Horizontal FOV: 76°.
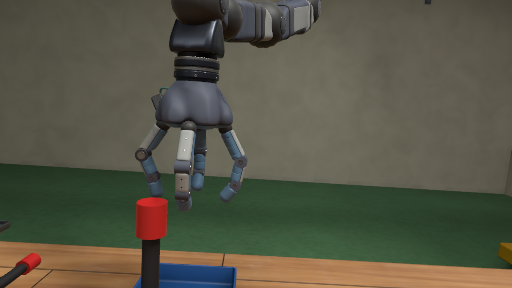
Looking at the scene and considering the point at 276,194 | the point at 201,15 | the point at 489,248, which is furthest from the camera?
the point at 276,194

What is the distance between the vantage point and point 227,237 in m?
2.85

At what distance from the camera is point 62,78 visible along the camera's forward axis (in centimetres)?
490.7

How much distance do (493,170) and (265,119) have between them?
3.73 meters

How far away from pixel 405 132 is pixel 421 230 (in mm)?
2148

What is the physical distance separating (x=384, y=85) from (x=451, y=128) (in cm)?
127.3

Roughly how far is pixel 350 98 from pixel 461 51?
181.4 centimetres

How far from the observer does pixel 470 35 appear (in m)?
4.93

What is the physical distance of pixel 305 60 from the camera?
16.200ft

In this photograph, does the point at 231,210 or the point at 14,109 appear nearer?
the point at 231,210

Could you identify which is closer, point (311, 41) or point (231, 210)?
point (231, 210)

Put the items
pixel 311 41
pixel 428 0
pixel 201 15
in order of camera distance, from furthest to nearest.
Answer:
pixel 311 41
pixel 428 0
pixel 201 15

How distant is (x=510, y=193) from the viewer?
5.13 meters

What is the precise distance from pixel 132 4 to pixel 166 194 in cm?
287.3

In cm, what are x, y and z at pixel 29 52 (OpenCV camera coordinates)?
(-336.6, -136.0, 485.3)

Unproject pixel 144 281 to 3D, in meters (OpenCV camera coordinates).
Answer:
(-0.134, 0.165, 0.393)

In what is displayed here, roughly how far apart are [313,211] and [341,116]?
1905 millimetres

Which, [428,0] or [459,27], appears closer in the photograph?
[428,0]

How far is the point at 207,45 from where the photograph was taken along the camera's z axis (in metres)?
0.40

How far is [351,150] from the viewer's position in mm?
5121

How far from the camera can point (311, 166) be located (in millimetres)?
5141

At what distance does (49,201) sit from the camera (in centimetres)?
346.9

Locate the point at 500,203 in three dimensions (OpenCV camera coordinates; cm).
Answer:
(348.0, 84.7, 464.7)
